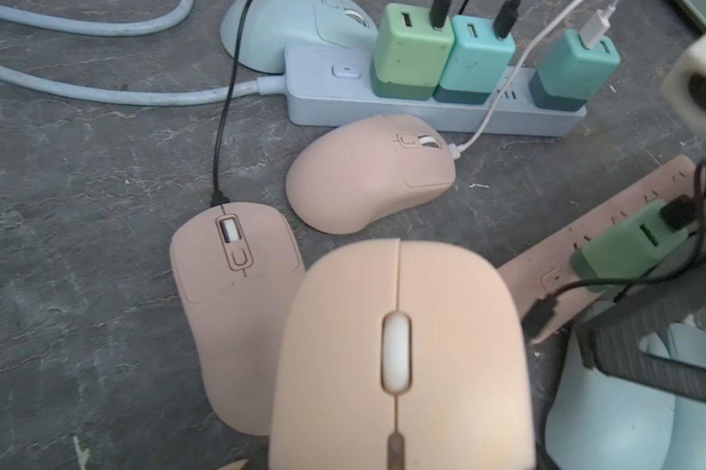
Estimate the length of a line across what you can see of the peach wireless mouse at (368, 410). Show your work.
Physical size: about 5.4 cm
Edges: (273, 410), (530, 410)
Apparent size = 530 - 273 = 257 px
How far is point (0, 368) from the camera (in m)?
0.167
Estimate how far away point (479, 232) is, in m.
0.266
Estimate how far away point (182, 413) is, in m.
0.178
